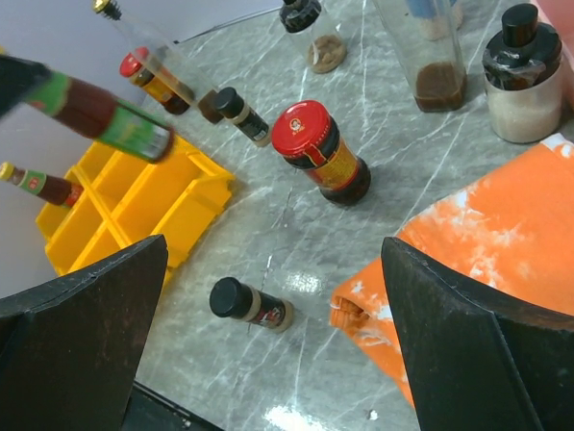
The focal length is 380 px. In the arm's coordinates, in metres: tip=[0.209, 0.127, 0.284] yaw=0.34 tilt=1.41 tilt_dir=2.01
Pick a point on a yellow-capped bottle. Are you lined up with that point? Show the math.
Yellow-capped bottle: at (100, 115)
Spot straight below the gripper: (440, 340)
Gap right in the image ≈ -0.222 m
Gap up in the image ≈ 0.191 m
Image right, in the arm's axes = (cos(yaw), sin(yaw)) = (cos(0.34), sin(0.34)) = (0.943, 0.333)
Image up, in the arm's axes = (-sin(yaw), cos(yaw)) = (-0.333, 0.943)
Move = gap right × image right + gap up × image up = -0.222 × (0.943, 0.333) + 0.191 × (-0.333, 0.943) = (-0.273, 0.106) m
Target = tip + move = (0.209, 0.127) + (-0.273, 0.106) = (-0.064, 0.233) m
Length of the move = √((-0.273)² + 0.106²) = 0.293 m
Lined up (within 0.02 m)? 0.293 ≥ 0.02, so no
